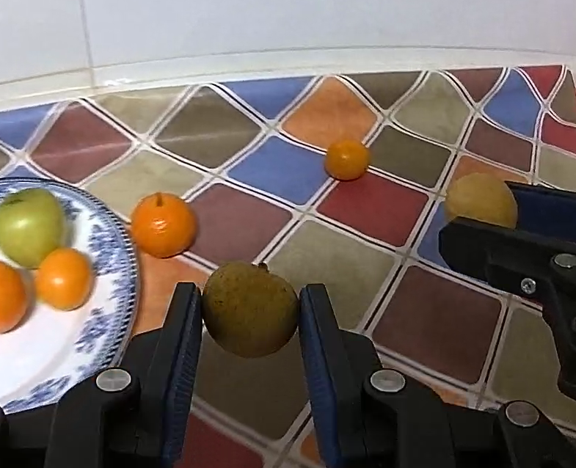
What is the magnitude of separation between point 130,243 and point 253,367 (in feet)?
0.351

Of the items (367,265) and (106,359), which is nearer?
(106,359)

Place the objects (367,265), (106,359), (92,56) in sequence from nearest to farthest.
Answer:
(106,359), (367,265), (92,56)

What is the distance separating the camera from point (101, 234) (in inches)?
10.66

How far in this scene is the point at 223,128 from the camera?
36.9 centimetres

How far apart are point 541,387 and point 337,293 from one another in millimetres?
138

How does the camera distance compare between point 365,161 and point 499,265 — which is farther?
point 365,161

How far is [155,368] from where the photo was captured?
8.7 centimetres

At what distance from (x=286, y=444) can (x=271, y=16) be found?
0.325 m

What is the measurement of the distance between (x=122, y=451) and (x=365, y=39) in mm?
406

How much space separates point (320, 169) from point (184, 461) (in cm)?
24.0

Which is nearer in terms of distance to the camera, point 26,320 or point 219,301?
point 219,301

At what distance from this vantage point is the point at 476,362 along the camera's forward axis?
0.776 ft

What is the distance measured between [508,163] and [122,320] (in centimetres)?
34.8

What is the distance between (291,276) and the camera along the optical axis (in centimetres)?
27.4

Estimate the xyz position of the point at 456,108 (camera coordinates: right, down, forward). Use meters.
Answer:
(0.172, -0.122, 0.421)

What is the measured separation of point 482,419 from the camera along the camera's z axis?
77 millimetres

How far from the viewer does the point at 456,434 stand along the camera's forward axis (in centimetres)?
7.4

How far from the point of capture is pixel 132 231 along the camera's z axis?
26.3 centimetres

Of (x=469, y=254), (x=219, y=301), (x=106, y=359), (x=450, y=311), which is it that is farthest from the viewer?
(x=450, y=311)

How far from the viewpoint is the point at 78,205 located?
28.8 centimetres

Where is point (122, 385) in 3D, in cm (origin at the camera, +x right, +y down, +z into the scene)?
(-3.0, 2.9, 7.8)

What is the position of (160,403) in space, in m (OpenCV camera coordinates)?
(-0.023, 0.032, 0.078)
